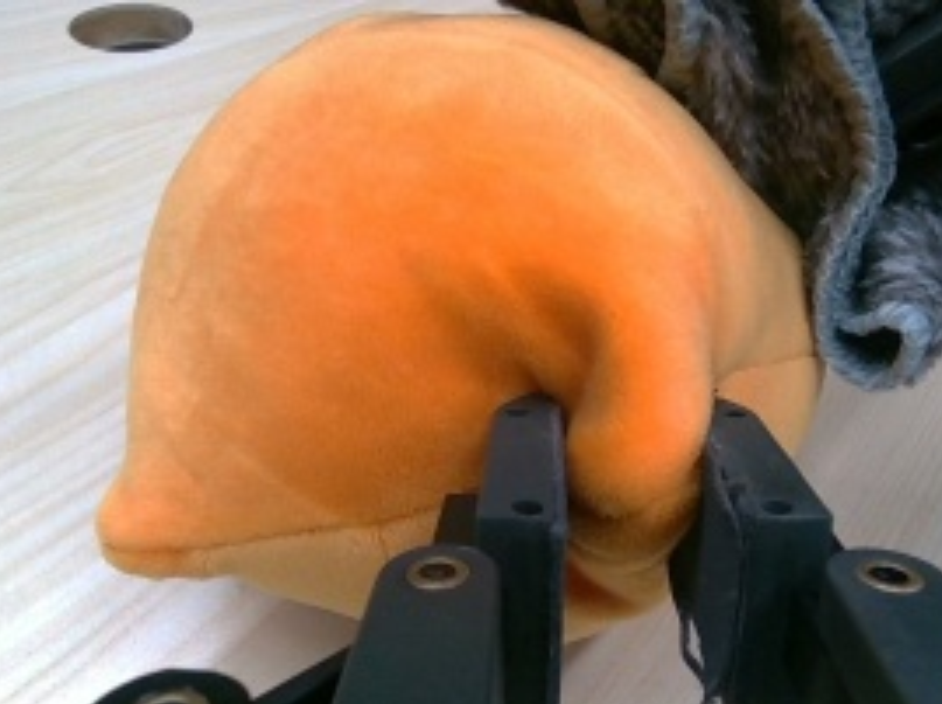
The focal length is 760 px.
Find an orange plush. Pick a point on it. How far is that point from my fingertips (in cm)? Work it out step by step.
Where the fingertips would meet: at (618, 471), depth ~ 11.4 cm
Orange plush: at (463, 232), depth ~ 9.4 cm
Forward = object depth - fingertip depth = 9.4 - 11.4 = -2.0 cm
Right of the fingertips ~ -2.1 cm
Down from the fingertips ~ -3.1 cm
Total distance = sqrt(forward**2 + right**2 + down**2) = sqrt((-2.0)**2 + (-2.1)**2 + (-3.1)**2) = 4.2 cm
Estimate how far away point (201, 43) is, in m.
0.34
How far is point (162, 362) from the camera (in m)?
0.11
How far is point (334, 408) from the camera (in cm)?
10.1
